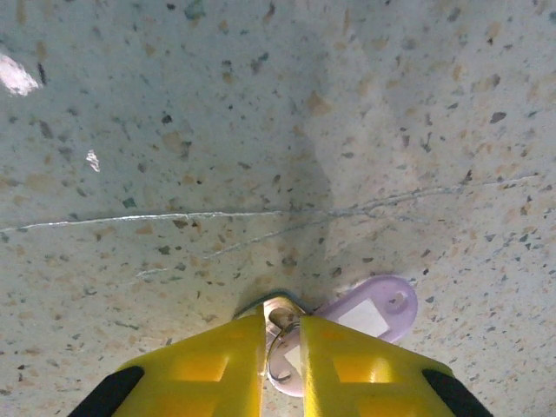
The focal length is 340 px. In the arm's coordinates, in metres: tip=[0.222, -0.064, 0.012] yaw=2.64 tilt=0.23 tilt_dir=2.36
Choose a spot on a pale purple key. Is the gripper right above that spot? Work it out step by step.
Pale purple key: pixel (369, 315)
Going straight down, the gripper lands at: (280, 324)
Gap right in the image ≈ 0.025 m
Gap up in the image ≈ 0.001 m
Image right, in the arm's axes = (cos(yaw), sin(yaw)) = (cos(2.64), sin(2.64)) = (-0.877, 0.481)
Image up, in the arm's axes = (-sin(yaw), cos(yaw)) = (-0.481, -0.877)
Move = gap right * image right + gap up * image up = 0.025 * (-0.877, 0.481) + 0.001 * (-0.481, -0.877) = (-0.022, 0.011) m
Target = tip + move = (0.222, -0.064) + (-0.022, 0.011) = (0.200, -0.053) m
Distance to move = sqrt((-0.022)^2 + 0.011^2) = 0.025 m
Lined up (within 0.02 m)? 0.025 >= 0.02, so no
